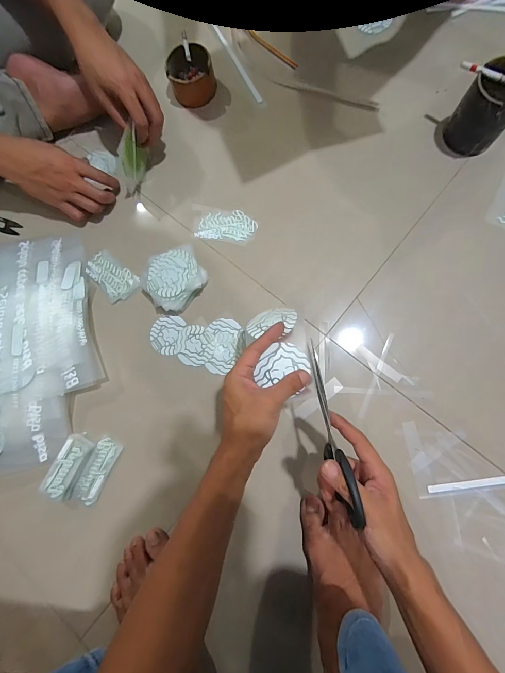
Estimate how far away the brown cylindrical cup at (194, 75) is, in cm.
55.7
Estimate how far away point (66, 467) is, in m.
0.47
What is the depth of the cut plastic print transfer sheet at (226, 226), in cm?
53.6
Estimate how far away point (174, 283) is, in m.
0.49
